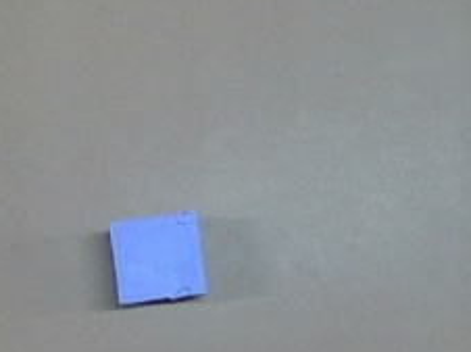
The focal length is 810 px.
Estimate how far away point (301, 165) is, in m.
0.62
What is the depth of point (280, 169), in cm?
62.2
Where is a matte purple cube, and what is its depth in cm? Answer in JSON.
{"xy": [155, 250], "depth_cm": 56.6}
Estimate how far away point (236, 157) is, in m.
0.62
